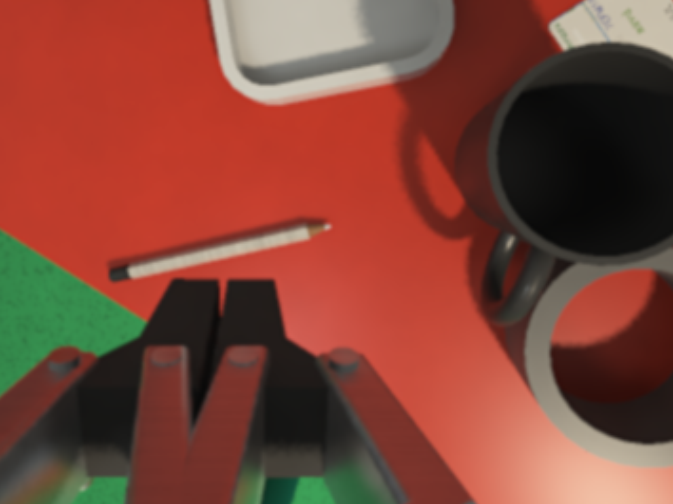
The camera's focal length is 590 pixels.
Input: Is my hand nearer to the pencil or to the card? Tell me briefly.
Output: It's the pencil.
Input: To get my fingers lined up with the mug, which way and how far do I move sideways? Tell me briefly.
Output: Maybe 16.7cm right.
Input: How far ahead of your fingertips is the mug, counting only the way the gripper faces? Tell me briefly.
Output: Looks like 17.4cm.
